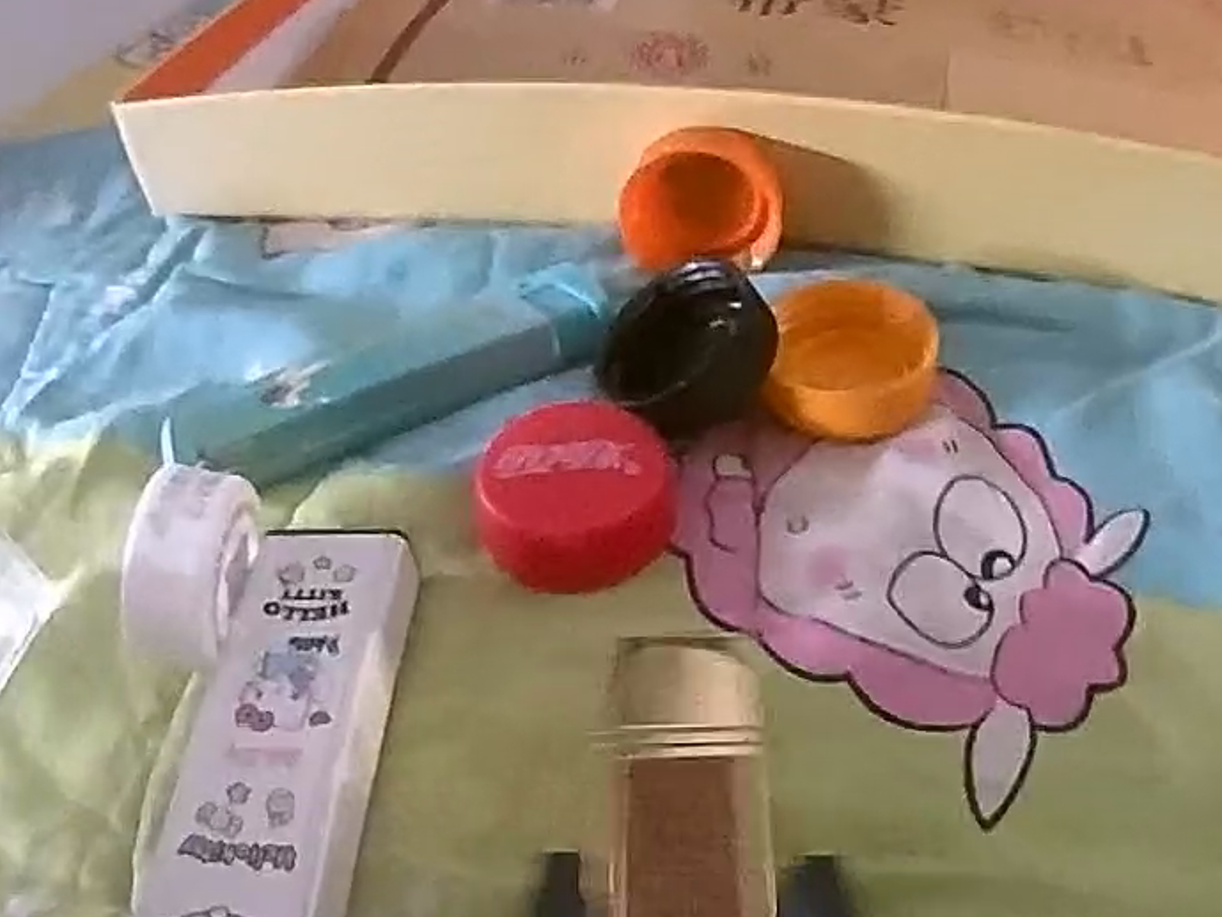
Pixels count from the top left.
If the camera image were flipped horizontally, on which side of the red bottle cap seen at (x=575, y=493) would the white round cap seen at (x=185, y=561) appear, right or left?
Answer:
Right.
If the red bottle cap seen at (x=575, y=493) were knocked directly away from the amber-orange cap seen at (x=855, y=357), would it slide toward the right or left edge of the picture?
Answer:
Left.
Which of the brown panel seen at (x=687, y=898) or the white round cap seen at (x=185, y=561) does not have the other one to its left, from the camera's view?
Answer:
The white round cap.
